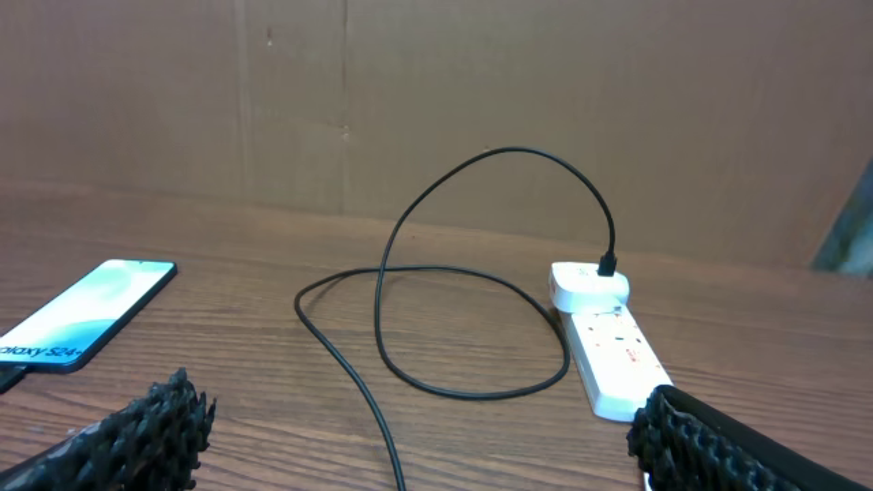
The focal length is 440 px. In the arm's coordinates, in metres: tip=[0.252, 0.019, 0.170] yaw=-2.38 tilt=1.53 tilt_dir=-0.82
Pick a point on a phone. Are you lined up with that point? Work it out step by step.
Phone: at (56, 340)
Where the gripper would land if lowered vertically: below the image
Gap right in the image ~ -0.287 m
Gap up in the image ~ 0.209 m
Image right, in the arm's axes = (cos(yaw), sin(yaw)) = (cos(-2.38), sin(-2.38)) = (-0.724, -0.690)
Image up, in the arm's axes = (-sin(yaw), cos(yaw)) = (0.690, -0.724)
Move = gap right * image right + gap up * image up = -0.287 * (-0.724, -0.690) + 0.209 * (0.690, -0.724) = (0.352, 0.047) m
New position = tip + move = (0.252, 0.019) + (0.352, 0.047) = (0.604, 0.066) m
Length of the move = sqrt(0.352**2 + 0.047**2) = 0.355 m
Lined up (within 0.02 m)? 0.355 >= 0.02, so no
